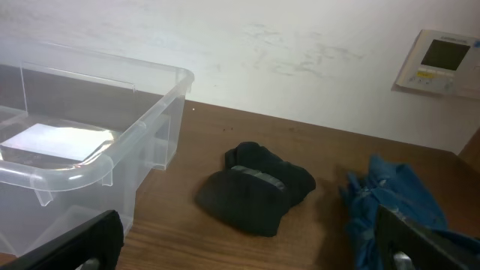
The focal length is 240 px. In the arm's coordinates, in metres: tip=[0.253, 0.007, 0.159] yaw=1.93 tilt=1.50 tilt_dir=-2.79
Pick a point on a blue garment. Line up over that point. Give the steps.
Blue garment: at (397, 202)
Where the gripper would land: below the picture
Offset right in the picture ≈ 0.220 m
Offset up in the picture ≈ 0.158 m
Picture right, in the arm's axes = (cos(yaw), sin(yaw)) = (cos(1.93), sin(1.93)) = (-0.352, 0.936)
Picture up, in the arm's axes = (-sin(yaw), cos(yaw)) = (-0.936, -0.352)
Move = offset right * picture right + offset up * picture up = 0.220 * (-0.352, 0.936) + 0.158 * (-0.936, -0.352) = (-0.225, 0.150) m
New position = tip + move = (0.253, 0.007) + (-0.225, 0.150) = (0.028, 0.157) m
Distance to move = sqrt((-0.225)^2 + 0.150^2) = 0.270 m
Lined up before moving (within 0.02 m)? 0.270 >= 0.02, so no
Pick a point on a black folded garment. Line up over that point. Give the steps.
Black folded garment: at (255, 188)
Where the gripper would land: below the picture
Offset right in the picture ≈ 0.044 m
Offset up in the picture ≈ 0.171 m
Picture right, in the arm's axes = (cos(yaw), sin(yaw)) = (cos(1.93), sin(1.93)) = (-0.352, 0.936)
Picture up, in the arm's axes = (-sin(yaw), cos(yaw)) = (-0.936, -0.352)
Move = offset right * picture right + offset up * picture up = 0.044 * (-0.352, 0.936) + 0.171 * (-0.936, -0.352) = (-0.176, -0.019) m
New position = tip + move = (0.253, 0.007) + (-0.176, -0.019) = (0.077, -0.012) m
Distance to move = sqrt((-0.176)^2 + (-0.019)^2) = 0.177 m
Lined up before moving (within 0.02 m)? 0.177 >= 0.02, so no
